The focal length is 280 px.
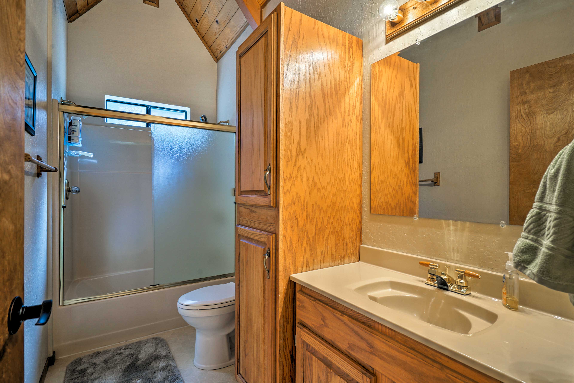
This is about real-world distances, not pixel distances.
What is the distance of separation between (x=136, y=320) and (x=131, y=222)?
1.19m

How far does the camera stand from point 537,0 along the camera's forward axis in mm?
910

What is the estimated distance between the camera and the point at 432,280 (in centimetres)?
110

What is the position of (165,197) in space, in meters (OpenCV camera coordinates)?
(-1.06, 0.05, 2.48)

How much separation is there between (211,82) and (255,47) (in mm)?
2237

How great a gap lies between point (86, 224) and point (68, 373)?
58.1 inches

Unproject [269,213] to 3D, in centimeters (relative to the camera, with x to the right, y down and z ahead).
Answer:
(-8, 10, 132)

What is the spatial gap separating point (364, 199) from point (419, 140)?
1.31 ft

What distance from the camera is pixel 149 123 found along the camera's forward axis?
2641 millimetres

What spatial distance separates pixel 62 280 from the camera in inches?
79.4

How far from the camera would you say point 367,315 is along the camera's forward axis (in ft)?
2.83

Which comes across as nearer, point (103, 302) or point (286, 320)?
point (286, 320)

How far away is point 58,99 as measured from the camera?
2191 mm

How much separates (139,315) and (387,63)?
249 centimetres

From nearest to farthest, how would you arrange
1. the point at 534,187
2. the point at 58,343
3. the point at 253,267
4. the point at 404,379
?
1. the point at 404,379
2. the point at 534,187
3. the point at 253,267
4. the point at 58,343

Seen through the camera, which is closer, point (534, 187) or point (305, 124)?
point (534, 187)

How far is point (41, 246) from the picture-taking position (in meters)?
1.70

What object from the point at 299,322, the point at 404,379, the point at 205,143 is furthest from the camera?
the point at 205,143

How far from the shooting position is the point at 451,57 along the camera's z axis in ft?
3.71

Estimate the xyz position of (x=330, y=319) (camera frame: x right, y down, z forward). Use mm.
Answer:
(158, 462, 1021)

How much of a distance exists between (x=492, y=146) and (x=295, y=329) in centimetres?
107

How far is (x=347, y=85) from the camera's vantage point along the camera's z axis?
1426 mm

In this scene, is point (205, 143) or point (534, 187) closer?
point (534, 187)
